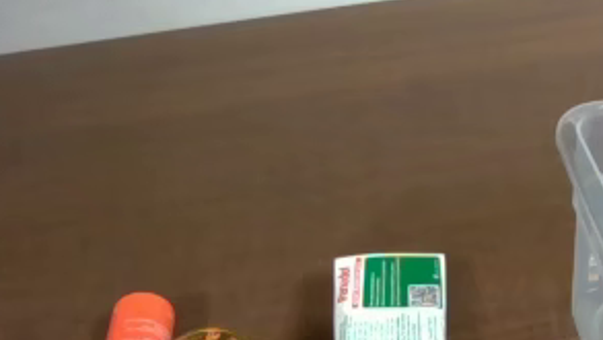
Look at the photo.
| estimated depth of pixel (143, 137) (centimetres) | 48 |
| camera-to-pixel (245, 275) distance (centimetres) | 35 |
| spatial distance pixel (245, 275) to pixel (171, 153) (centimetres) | 14 |
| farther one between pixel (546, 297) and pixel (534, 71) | pixel (534, 71) |
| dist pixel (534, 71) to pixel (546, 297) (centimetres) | 22 |
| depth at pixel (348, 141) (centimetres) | 43 |
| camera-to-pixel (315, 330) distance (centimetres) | 31 |
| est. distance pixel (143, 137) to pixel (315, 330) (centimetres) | 23 |
